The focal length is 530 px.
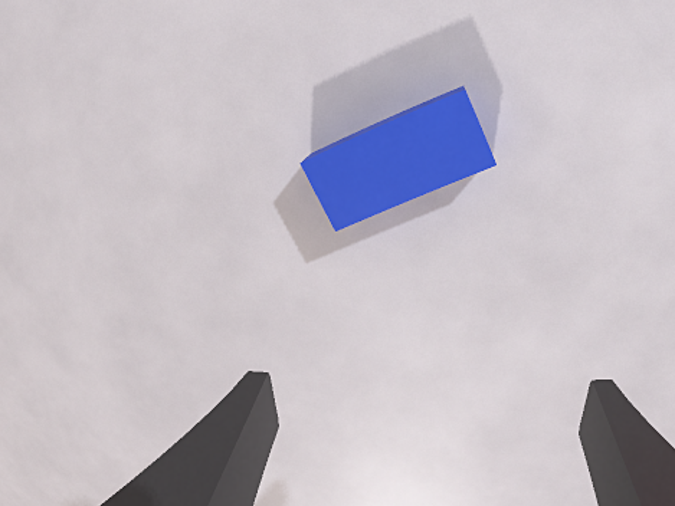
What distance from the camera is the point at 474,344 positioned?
25.3 cm

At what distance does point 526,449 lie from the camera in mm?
274

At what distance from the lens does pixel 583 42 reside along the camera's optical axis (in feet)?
0.618

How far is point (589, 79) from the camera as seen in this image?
194mm

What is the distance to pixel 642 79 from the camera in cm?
18.8

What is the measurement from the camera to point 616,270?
0.223 metres

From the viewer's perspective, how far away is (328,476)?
1.011 ft

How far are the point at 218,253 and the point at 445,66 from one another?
139 millimetres

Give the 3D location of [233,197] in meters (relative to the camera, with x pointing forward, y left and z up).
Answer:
(0.246, 0.049, 0.026)

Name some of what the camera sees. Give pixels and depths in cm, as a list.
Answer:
- block (399, 158): 20.5 cm

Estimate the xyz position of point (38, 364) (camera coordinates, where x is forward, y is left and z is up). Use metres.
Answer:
(0.322, 0.210, -0.073)

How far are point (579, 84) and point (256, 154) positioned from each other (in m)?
0.144

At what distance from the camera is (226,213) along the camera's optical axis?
25.0 centimetres
